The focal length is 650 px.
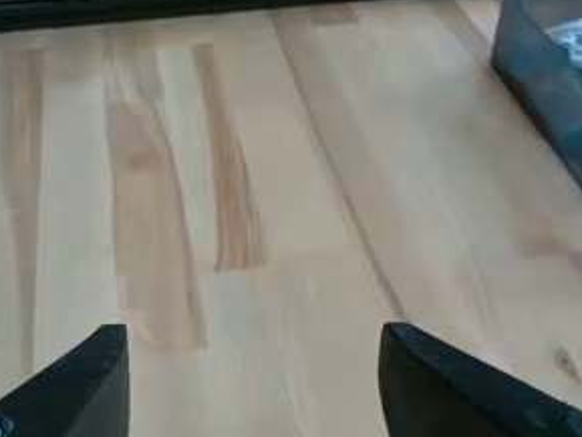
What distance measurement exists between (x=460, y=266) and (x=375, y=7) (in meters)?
0.290

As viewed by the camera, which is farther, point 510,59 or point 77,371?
point 510,59

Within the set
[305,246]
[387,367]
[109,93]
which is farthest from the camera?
[109,93]

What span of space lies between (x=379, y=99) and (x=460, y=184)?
0.096 meters

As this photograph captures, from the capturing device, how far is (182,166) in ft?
1.370

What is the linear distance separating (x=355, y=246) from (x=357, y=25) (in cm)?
24.7

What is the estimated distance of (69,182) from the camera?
0.400 meters

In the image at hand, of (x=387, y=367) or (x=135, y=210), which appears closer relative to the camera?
(x=387, y=367)

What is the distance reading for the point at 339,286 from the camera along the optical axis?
35.9 centimetres

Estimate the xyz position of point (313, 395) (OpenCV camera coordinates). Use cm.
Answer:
(1.0, 8.4, 31.0)

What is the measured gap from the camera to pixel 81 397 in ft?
0.236

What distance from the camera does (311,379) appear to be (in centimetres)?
31.6

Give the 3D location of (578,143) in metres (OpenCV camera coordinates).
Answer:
(0.175, -0.045, 0.429)

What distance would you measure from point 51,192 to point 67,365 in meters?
0.334

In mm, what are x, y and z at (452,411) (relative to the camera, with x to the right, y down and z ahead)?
(20, 24, 85)

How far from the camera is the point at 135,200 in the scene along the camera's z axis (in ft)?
1.290

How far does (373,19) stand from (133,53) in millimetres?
202

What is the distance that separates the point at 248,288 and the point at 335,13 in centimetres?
30.6

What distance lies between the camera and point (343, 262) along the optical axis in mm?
371

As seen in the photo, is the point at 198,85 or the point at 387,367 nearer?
the point at 387,367

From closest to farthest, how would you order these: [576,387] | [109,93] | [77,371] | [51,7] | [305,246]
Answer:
1. [77,371]
2. [576,387]
3. [305,246]
4. [109,93]
5. [51,7]

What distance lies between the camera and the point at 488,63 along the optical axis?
526mm

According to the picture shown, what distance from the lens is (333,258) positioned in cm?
37.3
